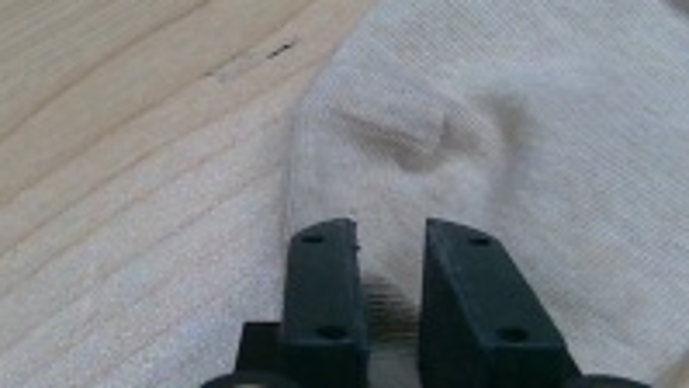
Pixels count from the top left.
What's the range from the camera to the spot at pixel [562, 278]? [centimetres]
10.2 cm

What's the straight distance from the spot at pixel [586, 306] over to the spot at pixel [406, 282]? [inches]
0.9 in

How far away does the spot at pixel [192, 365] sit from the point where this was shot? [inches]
4.3 in

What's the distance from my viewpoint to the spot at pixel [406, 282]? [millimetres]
100 mm

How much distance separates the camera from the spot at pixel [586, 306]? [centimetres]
10.0 cm

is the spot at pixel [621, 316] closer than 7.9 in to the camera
Yes

